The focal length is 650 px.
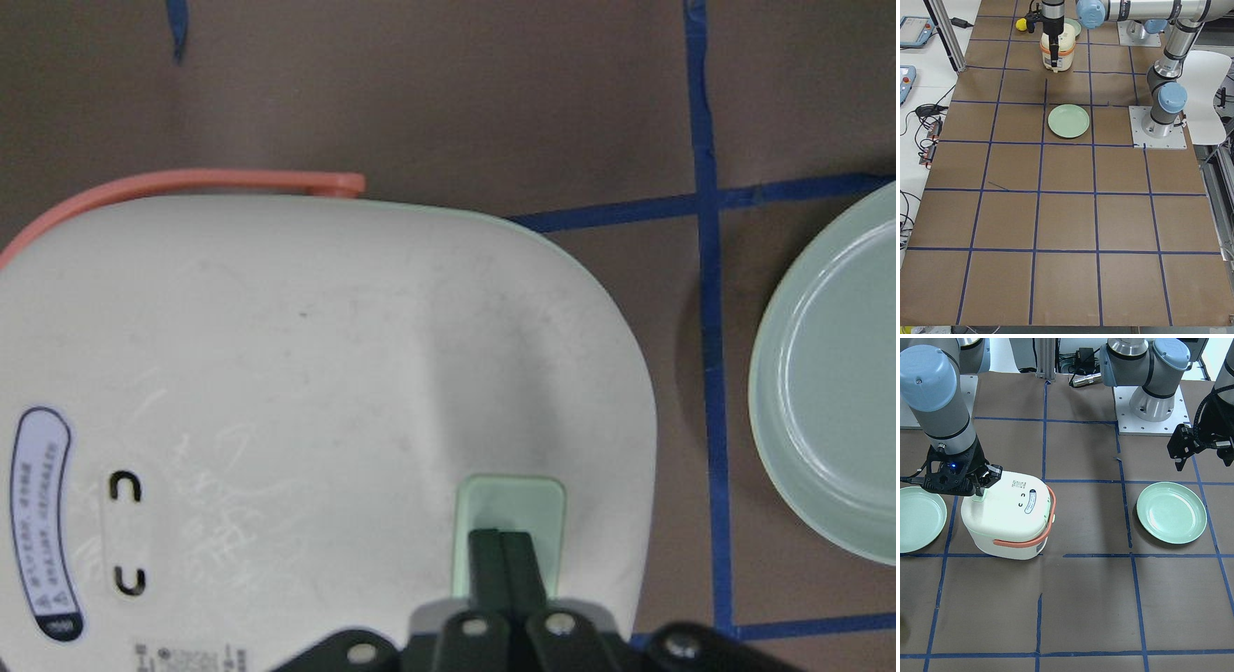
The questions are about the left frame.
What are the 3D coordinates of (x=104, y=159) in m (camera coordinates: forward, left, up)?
(0.328, 0.179, 0.087)

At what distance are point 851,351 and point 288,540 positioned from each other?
28.7 centimetres

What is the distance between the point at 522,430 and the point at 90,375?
103 mm

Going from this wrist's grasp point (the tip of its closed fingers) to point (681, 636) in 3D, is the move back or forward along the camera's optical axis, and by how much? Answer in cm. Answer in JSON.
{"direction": "back", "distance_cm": 5.3}

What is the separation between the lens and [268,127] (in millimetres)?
320

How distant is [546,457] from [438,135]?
20.8 centimetres

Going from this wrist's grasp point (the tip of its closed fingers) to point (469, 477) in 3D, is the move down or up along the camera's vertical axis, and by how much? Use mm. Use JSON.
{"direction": "up", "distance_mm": 25}

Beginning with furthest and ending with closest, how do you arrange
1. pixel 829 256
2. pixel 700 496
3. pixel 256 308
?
pixel 700 496 > pixel 829 256 > pixel 256 308

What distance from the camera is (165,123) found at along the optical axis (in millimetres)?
323

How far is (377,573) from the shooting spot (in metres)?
0.16

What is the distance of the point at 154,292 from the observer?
0.497 feet

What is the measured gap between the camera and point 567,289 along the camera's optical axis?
0.504 ft

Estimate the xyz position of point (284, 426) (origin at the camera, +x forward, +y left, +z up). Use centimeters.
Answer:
(15.3, 4.0, -2.2)

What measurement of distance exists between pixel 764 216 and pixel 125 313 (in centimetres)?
28.5

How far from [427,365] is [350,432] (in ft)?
0.08

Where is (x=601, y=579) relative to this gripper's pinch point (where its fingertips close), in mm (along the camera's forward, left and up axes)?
(2, -25, -2)

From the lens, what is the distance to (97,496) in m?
0.16

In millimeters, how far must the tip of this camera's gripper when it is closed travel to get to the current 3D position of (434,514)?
23

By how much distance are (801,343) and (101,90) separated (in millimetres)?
368

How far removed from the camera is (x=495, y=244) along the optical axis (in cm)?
15.3

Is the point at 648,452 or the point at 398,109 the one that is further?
the point at 398,109

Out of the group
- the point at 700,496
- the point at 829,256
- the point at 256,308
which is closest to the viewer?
the point at 256,308

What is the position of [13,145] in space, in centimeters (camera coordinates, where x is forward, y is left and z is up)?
(32.9, 22.7, 9.6)

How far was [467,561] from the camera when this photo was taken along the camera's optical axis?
15.5cm

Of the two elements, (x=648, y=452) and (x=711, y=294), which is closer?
(x=648, y=452)

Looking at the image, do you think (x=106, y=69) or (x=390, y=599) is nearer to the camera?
(x=390, y=599)

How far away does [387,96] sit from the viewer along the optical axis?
0.31 metres
